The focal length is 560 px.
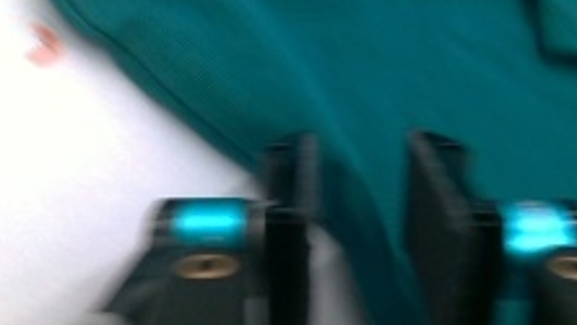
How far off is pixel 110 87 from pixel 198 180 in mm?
32

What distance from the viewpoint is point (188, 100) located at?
113 mm

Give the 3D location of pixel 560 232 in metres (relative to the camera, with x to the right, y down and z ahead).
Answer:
(0.039, 0.010, 0.080)

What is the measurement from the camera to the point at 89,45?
125 mm

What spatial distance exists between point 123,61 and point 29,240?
40 mm

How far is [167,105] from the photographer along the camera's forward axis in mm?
114

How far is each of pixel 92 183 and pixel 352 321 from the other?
0.060 metres

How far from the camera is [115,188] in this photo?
11.6cm

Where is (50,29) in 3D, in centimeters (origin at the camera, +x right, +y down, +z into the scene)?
(-5.5, -3.1, 13.2)

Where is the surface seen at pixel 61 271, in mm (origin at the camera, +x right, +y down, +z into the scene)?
(-42, 20, 106)

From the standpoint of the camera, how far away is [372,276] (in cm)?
11.7

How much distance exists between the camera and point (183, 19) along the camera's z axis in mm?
124

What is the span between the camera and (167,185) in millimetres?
119

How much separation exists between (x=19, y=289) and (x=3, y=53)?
57 mm

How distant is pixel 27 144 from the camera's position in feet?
0.389

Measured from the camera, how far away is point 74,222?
0.366 feet
